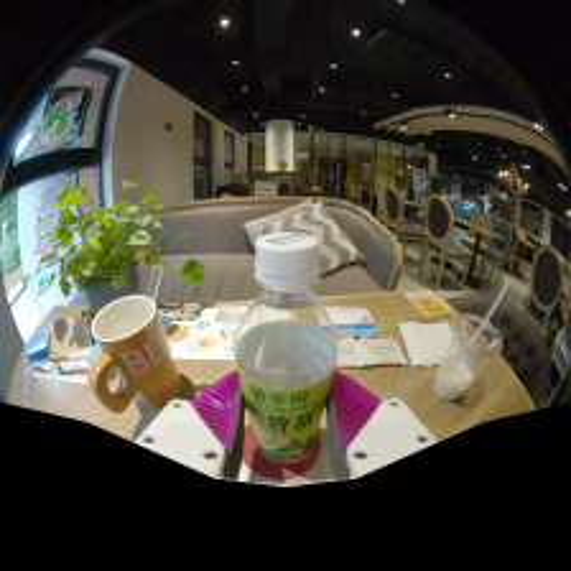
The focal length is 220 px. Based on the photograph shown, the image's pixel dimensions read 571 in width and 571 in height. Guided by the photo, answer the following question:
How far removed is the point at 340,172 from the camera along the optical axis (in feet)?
17.83

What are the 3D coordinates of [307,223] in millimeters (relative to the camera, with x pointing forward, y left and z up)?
(1134, -106, 320)

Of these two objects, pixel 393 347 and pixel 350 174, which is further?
pixel 350 174

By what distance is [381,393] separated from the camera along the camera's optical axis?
257 mm

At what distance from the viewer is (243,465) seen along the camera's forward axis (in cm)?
17.0

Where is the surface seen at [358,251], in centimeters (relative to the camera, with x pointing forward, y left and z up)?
(115.0, -38.3, 17.9)

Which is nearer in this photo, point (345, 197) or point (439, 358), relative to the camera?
point (439, 358)

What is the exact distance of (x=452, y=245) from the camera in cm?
200.1

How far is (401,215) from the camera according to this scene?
2.35 meters

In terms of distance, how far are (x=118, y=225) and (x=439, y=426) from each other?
56.7 cm

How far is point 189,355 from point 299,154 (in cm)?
609.0

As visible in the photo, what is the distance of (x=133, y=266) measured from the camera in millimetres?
350

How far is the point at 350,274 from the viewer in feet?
3.55

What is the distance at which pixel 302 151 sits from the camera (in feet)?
17.03

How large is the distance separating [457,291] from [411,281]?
0.62m

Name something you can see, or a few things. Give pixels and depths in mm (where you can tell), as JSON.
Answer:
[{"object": "tan mug", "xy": [133, 347], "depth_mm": 172}, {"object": "wooden table", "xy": [383, 378], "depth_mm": 282}, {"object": "clear plastic water bottle", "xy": [286, 345]}, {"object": "potted green plant", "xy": [108, 243], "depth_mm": 280}, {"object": "clear glass", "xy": [460, 358]}, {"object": "grey sofa", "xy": [215, 228], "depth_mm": 1272}]

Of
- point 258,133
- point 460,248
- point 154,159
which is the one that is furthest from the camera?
point 258,133
